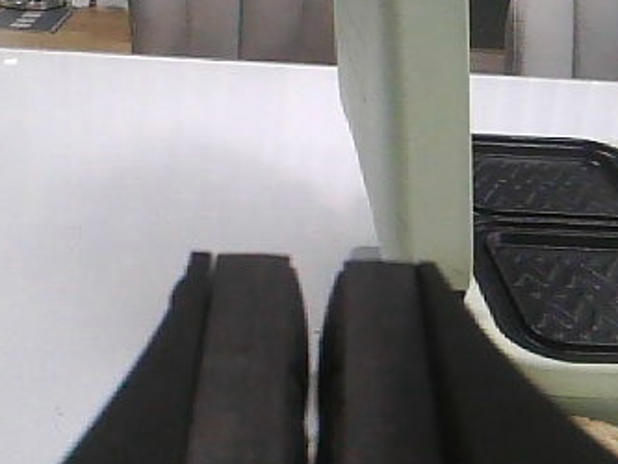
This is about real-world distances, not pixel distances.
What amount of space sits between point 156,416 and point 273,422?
0.034 ft

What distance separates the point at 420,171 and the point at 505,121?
1.626ft

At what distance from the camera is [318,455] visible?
8.8cm

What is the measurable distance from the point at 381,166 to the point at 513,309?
0.105 meters

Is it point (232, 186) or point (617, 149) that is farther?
point (232, 186)

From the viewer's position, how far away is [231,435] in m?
0.084

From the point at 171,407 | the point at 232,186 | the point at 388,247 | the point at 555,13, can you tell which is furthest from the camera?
the point at 555,13

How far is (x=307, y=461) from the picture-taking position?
0.280 ft

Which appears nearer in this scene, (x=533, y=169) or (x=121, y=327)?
(x=121, y=327)

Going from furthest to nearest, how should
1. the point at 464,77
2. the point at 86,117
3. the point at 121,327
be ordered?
the point at 86,117, the point at 121,327, the point at 464,77

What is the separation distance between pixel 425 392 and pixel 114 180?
1.832 feet

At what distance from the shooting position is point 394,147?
0.330 meters

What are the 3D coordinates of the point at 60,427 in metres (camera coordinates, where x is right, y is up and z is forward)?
(-0.106, -0.082, 0.406)

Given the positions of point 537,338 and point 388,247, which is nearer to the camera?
point 388,247

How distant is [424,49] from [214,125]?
448mm

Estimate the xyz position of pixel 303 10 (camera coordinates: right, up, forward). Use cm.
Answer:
(-1.1, 43.0, 173.4)

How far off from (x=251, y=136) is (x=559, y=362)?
1.318 ft

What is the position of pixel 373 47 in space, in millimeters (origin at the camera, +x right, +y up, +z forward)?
(24, 68, 329)

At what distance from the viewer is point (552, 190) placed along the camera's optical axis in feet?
1.751

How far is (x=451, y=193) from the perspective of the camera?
33.4cm

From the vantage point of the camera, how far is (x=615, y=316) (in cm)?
41.7

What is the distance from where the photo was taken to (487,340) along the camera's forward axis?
0.096 meters

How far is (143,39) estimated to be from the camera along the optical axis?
1610mm
